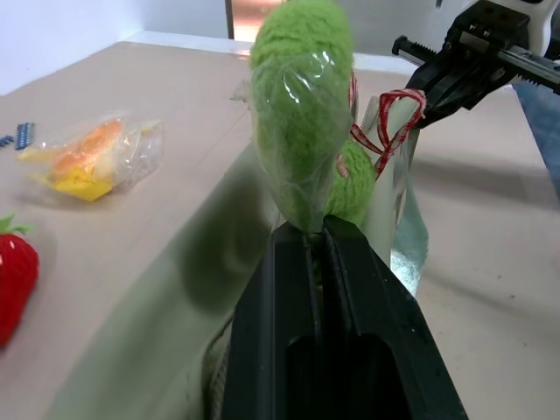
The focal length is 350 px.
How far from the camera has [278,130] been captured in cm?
6.9

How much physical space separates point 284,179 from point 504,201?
36.1cm

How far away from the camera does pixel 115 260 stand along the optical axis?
0.968 feet

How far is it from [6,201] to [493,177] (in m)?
0.523

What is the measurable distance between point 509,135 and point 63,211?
543mm

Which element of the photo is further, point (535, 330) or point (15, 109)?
point (15, 109)

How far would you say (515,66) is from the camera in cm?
22.2

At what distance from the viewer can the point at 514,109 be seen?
0.506 metres

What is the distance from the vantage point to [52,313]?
0.258 meters

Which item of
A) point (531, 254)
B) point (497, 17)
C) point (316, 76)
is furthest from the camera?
point (531, 254)

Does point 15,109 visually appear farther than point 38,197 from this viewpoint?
Yes

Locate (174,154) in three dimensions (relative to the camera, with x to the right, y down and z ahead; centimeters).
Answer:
(-12.8, -6.6, 41.1)

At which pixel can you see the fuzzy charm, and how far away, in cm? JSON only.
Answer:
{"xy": [302, 131], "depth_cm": 6.8}

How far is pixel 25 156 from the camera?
1.119 ft

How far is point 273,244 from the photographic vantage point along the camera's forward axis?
7.2 centimetres

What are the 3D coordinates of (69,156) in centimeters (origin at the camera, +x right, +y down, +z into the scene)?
(-20.3, -5.1, 32.6)

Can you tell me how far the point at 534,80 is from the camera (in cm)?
22.2

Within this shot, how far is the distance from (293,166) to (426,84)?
7.79 inches
